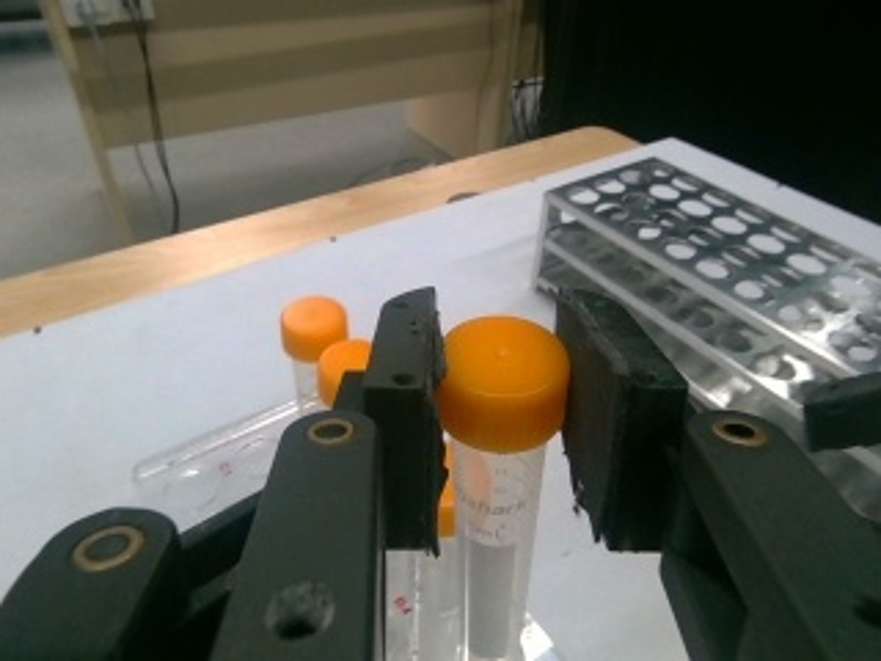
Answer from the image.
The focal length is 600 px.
1. If the orange cap seen at (315, 329) is nudged a bit to the left in the camera view, does the horizontal gap between it and the orange-capped tube seen at (505, 381) shrink?
a. yes b. no
b
2. If a detector's box for the orange cap seen at (315, 329) landed squarely on the orange-capped tube seen at (505, 381), is the box displaced to the left or right of where it belongs?
a. left b. right
b
